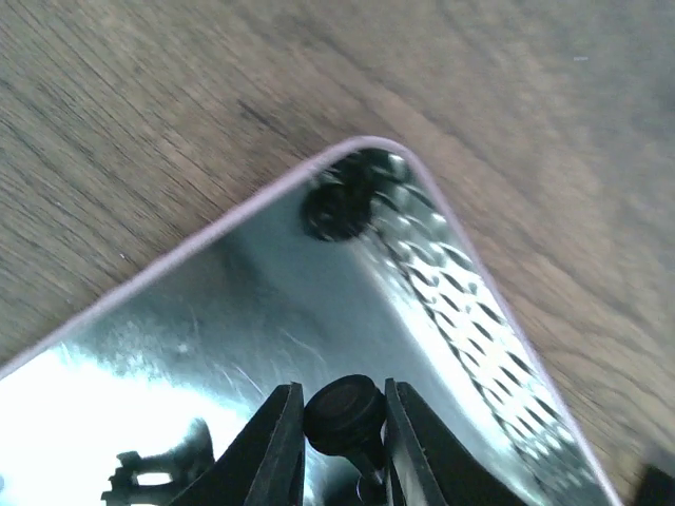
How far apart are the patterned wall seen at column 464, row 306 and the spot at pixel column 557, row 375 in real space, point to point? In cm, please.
8.5 cm
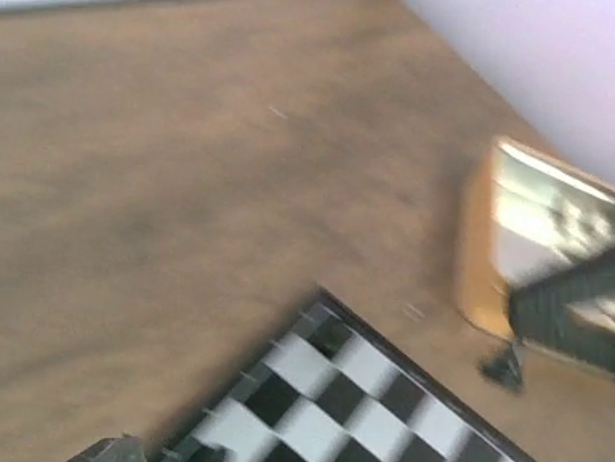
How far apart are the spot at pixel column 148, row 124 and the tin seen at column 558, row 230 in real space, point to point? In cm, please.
39.4 cm
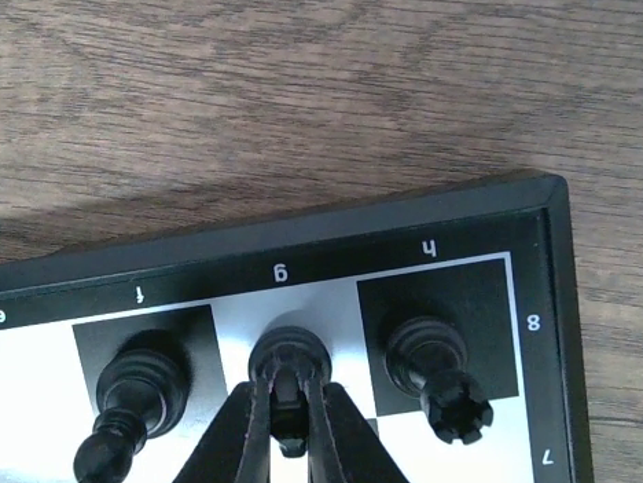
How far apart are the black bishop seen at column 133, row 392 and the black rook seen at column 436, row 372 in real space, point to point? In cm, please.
6.0 cm
